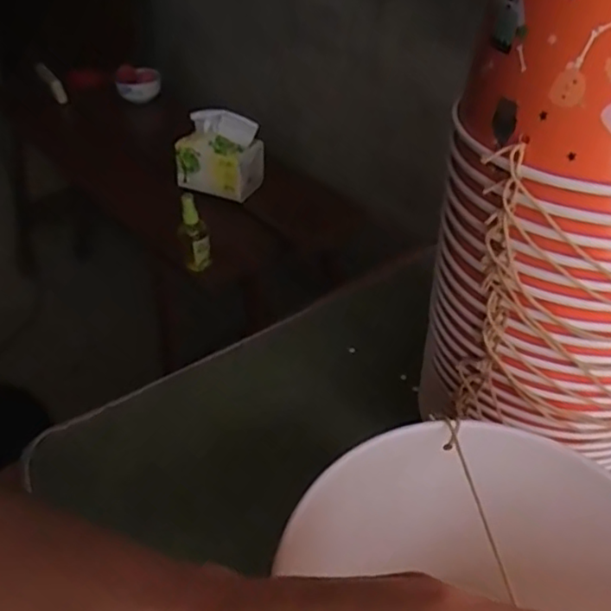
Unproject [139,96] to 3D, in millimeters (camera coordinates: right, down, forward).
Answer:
(-376, -474, 1429)

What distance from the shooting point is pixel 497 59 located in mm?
293

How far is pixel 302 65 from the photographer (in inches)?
58.25

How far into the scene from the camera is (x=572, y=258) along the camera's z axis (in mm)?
297

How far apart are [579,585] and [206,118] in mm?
999

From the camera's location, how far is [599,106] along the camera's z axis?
0.261 metres

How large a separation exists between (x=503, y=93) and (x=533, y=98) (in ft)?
0.062

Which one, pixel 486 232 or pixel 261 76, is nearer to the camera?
pixel 486 232

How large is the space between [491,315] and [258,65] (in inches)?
50.48

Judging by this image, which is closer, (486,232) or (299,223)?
(486,232)

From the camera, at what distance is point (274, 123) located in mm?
1523

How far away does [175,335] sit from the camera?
44.52 inches

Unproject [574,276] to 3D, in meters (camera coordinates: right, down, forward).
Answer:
(0.130, -0.014, 0.302)

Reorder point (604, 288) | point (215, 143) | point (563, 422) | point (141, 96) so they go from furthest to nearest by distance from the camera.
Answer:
point (141, 96)
point (215, 143)
point (563, 422)
point (604, 288)

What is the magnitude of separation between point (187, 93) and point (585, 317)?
1389 mm

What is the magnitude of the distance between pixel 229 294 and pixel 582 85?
2.843 feet

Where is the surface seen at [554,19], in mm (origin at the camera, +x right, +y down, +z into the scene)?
(103, -118, 259)

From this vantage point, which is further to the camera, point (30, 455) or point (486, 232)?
point (30, 455)

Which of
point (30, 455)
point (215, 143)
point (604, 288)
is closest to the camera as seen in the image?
point (604, 288)

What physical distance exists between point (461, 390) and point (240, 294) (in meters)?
0.750

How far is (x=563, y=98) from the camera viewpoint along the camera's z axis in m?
0.266

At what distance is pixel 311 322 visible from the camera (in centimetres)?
55.6

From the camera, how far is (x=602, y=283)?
0.984 ft
